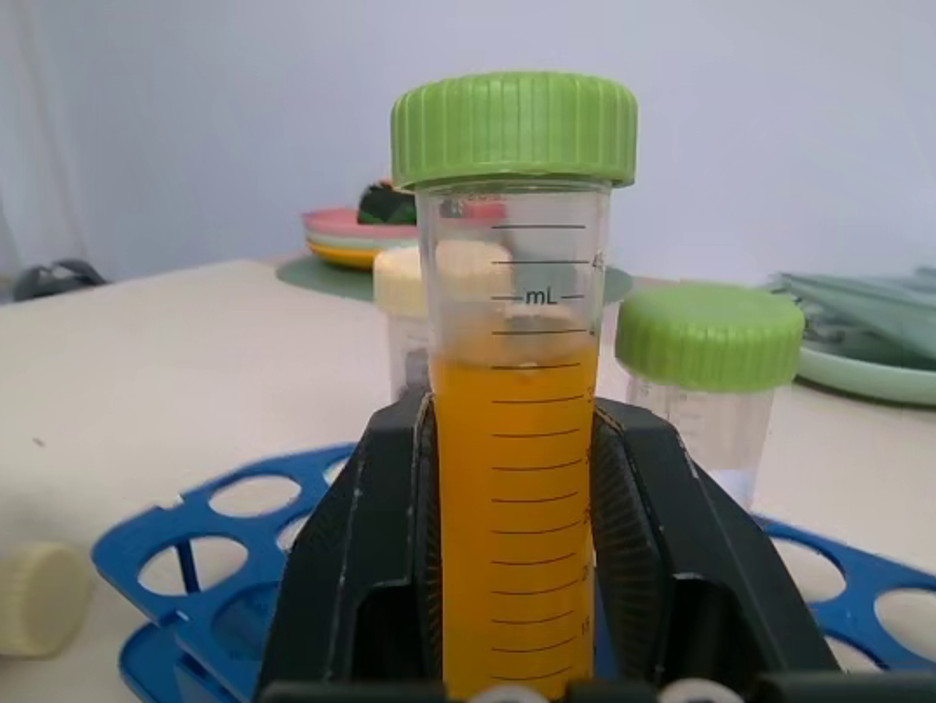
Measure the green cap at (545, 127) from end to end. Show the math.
True span ≈ 3.0 cm
Edges: (393, 129), (635, 127)
Span in pixels = √((635 - 393)² + (129 - 127)²) = 242 px
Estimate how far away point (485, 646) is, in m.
0.10
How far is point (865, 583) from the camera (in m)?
0.15
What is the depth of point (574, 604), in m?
0.10
